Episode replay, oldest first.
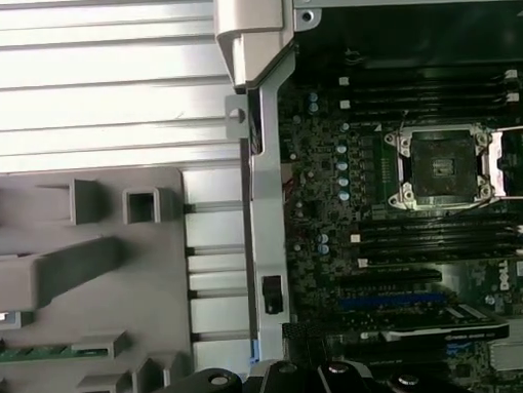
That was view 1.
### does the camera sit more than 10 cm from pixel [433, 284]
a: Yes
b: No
a: Yes

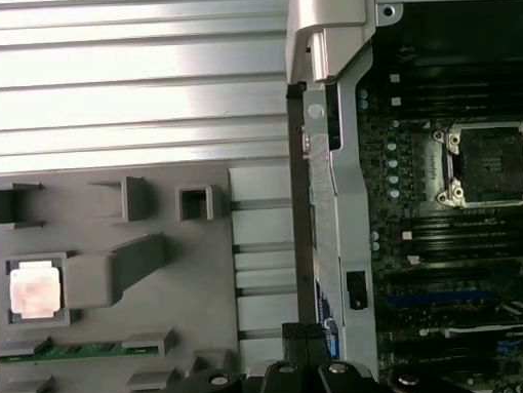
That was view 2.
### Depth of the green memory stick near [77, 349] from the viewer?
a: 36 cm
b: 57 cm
a: 36 cm

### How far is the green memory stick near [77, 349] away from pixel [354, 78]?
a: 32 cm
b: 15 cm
a: 32 cm

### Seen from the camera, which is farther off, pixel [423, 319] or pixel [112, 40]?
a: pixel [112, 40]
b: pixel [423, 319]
a: pixel [112, 40]

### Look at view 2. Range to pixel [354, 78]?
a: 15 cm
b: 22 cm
b: 22 cm

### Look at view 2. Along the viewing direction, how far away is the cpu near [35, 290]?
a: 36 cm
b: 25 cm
a: 36 cm

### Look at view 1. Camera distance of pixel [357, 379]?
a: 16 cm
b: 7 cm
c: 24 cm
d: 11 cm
d: 11 cm

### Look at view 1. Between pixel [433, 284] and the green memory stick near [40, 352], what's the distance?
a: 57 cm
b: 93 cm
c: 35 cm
c: 35 cm

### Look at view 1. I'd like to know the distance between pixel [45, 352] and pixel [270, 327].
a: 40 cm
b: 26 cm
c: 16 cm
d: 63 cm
b: 26 cm

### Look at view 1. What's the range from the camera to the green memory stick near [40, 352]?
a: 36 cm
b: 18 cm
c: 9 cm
a: 36 cm

